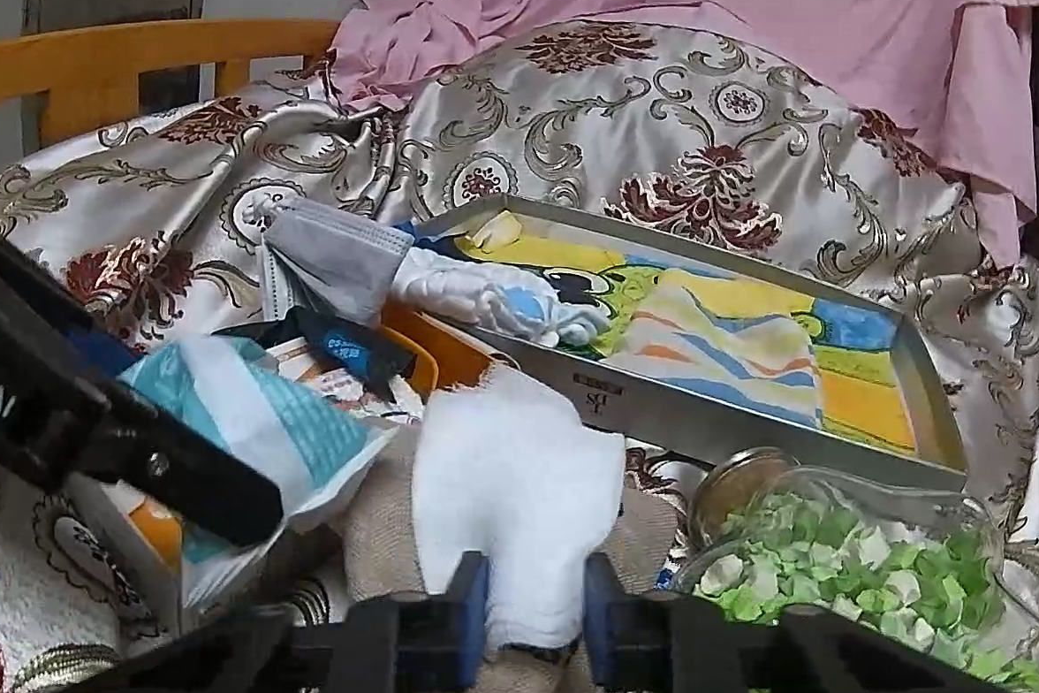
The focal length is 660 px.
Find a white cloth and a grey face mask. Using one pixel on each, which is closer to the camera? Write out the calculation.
White cloth: at (513, 480), depth ≈ 15.4 cm
Grey face mask: at (346, 256), depth ≈ 27.7 cm
Depths: 15.4 < 27.7
Closer: white cloth
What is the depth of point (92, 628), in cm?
13.9
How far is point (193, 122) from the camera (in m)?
0.457
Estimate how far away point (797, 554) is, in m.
0.202
